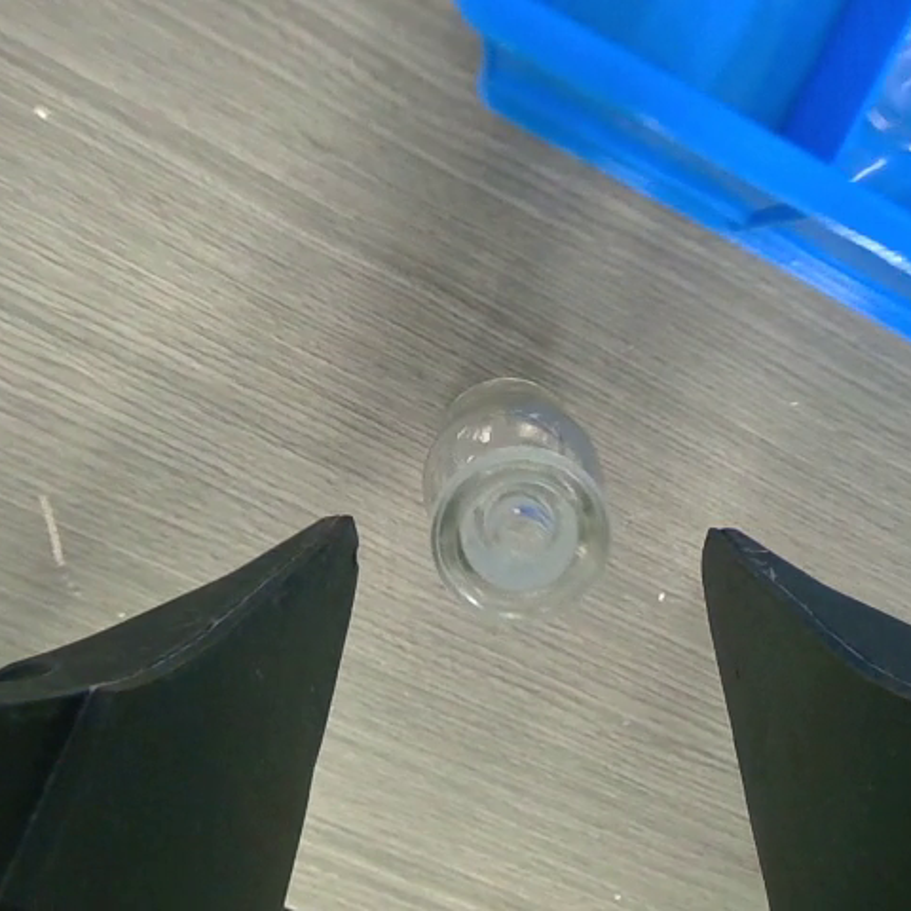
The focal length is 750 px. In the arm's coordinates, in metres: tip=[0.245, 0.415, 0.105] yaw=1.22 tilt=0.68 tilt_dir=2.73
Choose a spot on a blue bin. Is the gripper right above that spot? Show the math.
Blue bin: pixel (623, 71)
Spot straight below the gripper: (525, 538)
Gap right in the image ≈ 0.017 m
Gap up in the image ≈ 0.089 m
Image right, in the arm's axes = (cos(yaw), sin(yaw)) = (cos(1.22), sin(1.22)) = (0.344, 0.939)
Image up, in the arm's axes = (-sin(yaw), cos(yaw)) = (-0.939, 0.344)
Move = gap right × image right + gap up × image up = 0.017 × (0.344, 0.939) + 0.089 × (-0.939, 0.344) = (-0.078, 0.047) m
Goal = tip + move = (0.245, 0.415) + (-0.078, 0.047) = (0.167, 0.462) m
Distance to move = √((-0.078)² + 0.047²) = 0.091 m
Lined up (within 0.02 m)? 0.091 ≥ 0.02, so no
